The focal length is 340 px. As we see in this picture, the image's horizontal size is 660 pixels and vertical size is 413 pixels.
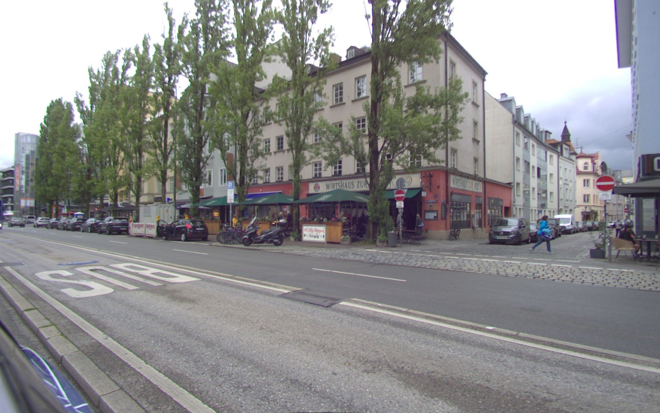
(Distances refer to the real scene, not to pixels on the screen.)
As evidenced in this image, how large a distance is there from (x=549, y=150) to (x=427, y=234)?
40814 mm

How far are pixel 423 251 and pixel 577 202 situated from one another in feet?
246

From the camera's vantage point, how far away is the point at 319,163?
29860 millimetres

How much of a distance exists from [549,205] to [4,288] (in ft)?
196

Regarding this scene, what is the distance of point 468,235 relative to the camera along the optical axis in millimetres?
26010

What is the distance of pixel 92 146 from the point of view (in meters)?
49.5

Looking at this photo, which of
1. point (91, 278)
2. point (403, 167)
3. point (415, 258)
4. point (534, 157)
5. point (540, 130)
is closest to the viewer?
point (91, 278)

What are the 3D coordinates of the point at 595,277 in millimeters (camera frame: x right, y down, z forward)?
(6691, 1739, 8482)

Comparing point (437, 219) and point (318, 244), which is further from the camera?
point (437, 219)

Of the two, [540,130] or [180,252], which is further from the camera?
[540,130]

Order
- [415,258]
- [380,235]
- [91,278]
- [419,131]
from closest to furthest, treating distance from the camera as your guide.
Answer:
[91,278] → [415,258] → [419,131] → [380,235]

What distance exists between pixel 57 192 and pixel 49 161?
8884 millimetres

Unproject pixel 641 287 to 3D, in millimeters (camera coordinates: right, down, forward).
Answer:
(6939, 1741, 7506)

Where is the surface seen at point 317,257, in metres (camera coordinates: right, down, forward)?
(-0.29, 2.04, 13.76)

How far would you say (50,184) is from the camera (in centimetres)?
6578

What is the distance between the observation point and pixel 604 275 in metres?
8.75

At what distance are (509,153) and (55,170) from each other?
237ft

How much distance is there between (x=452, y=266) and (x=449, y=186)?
1392 centimetres

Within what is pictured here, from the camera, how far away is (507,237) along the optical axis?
22207mm

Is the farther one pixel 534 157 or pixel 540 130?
pixel 540 130

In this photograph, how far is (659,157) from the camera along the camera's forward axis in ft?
51.1

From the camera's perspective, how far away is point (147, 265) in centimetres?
953

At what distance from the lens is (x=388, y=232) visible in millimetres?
18649
